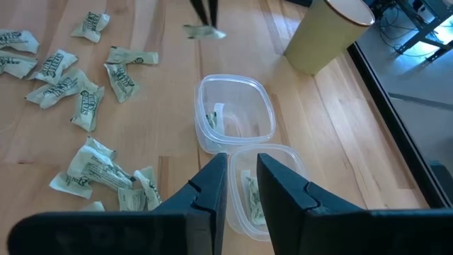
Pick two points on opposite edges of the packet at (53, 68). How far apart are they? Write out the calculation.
True size ≈ 2.3 cm
Edge pixels: (45, 61), (61, 76)
Size in pixels = √((61 - 45)² + (76 - 61)²) = 22 px
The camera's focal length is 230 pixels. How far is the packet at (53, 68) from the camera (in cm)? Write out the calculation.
Distance from the camera = focal length × true size / size in pixels = 230 × 2.3 / 22 = 24.0 cm
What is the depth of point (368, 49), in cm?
248.7
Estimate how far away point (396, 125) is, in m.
0.406
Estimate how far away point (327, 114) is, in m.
0.380
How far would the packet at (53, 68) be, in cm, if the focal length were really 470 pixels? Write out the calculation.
Distance from the camera = focal length × true size / size in pixels = 470 × 2.3 / 22 = 49.1 cm
